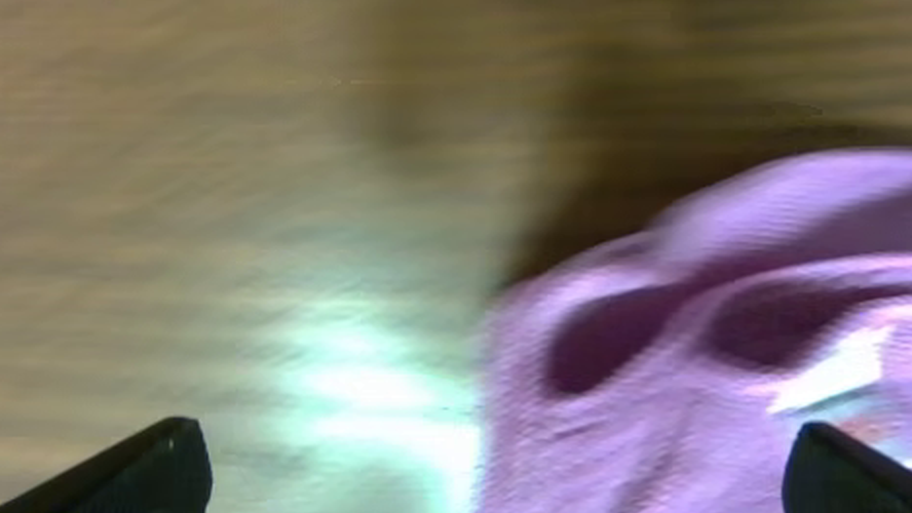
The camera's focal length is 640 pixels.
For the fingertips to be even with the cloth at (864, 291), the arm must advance 5.4 cm.
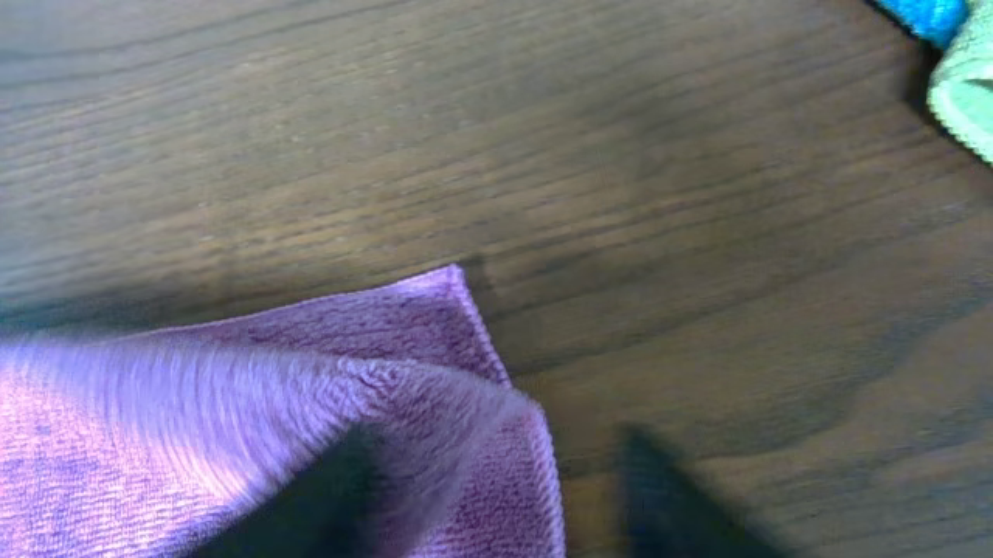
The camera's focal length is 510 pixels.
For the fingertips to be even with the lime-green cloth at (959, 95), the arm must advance 7.1 cm.
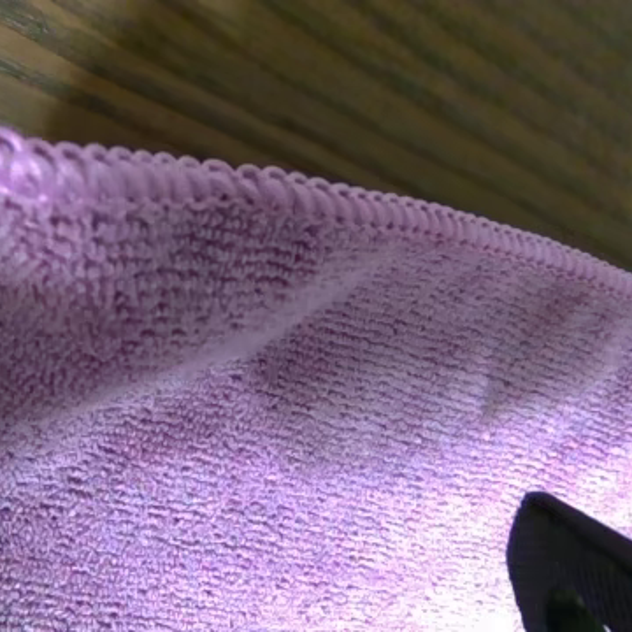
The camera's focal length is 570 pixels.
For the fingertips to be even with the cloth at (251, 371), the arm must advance 1.5 cm.
